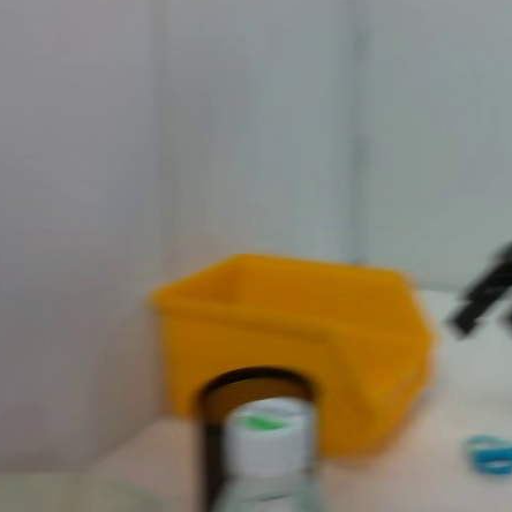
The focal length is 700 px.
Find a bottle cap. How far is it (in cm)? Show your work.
Position in the image: (269, 439)
Edges: (270, 399), (270, 476)
Span in the image = 476 − 399 = 77 px
True span ≈ 3.2 cm
Depth = focal length × true span ÷ span in the image = 700 × 3.2 ÷ 77 = 29.1 cm
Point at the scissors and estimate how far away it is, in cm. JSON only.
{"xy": [495, 454], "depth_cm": 55.3}
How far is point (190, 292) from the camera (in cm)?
63.4
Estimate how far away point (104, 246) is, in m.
0.548
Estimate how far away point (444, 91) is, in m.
0.907
